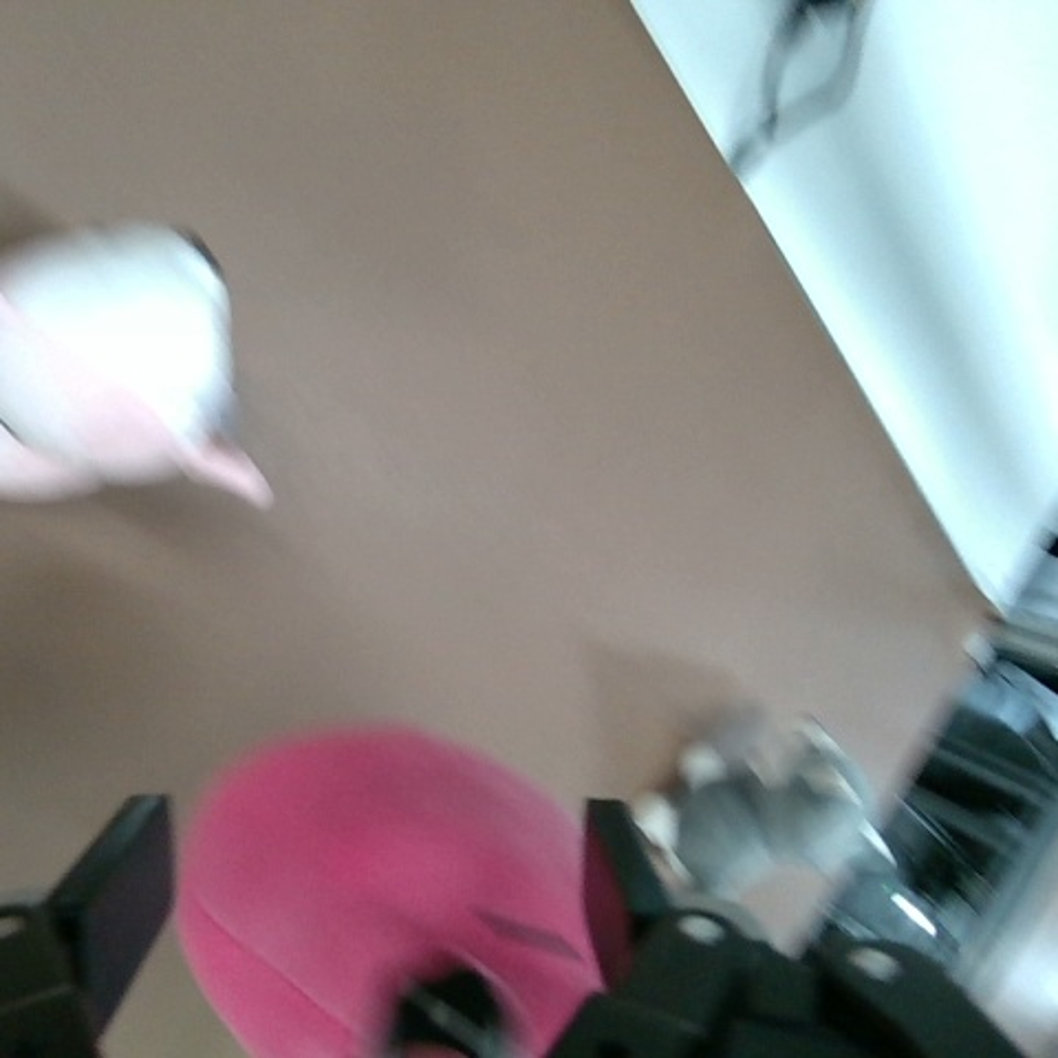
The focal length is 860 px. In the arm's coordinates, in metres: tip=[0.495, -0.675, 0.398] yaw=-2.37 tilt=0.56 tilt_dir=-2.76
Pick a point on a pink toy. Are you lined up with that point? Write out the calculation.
Pink toy: pixel (362, 865)
Spot straight below the gripper: (71, 489)
Error right in the picture ≈ 0.013 m
Error up in the picture ≈ -0.030 m
Picture right, in the arm's axes = (cos(yaw), sin(yaw)) = (cos(-2.37), sin(-2.37)) = (-0.717, -0.697)
Picture up, in the arm's axes = (-sin(yaw), cos(yaw)) = (0.697, -0.717)
Move = error right × picture right + error up × picture up = 0.013 × (-0.717, -0.697) + (-0.030) × (0.697, -0.717) = (-0.030, 0.012) m
New position = tip + move = (0.495, -0.675) + (-0.030, 0.012) = (0.465, -0.663) m
Length of the move = √((-0.030)² + 0.012²) = 0.032 m
Lined up (within 0.02 m)? 0.032 ≥ 0.02, so no
